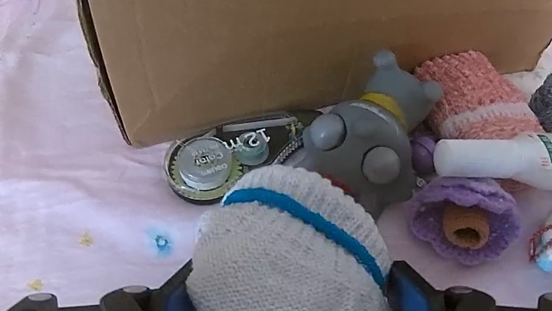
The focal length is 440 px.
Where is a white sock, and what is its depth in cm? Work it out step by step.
Position in the image: (299, 263)
Edges: (191, 271), (420, 286)
Size in pixels = sqrt((420 - 191)**2 + (286 - 271)**2) = 229 px
Real size ~ 6.6 cm
Distance from the camera = focal length * real size / size in pixels = 440 * 6.6 / 229 = 12.7 cm
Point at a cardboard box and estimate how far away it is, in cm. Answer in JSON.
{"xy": [334, 17], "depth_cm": 18.6}
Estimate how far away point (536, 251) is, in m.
0.19
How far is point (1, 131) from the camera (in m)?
0.21
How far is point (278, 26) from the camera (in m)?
0.18
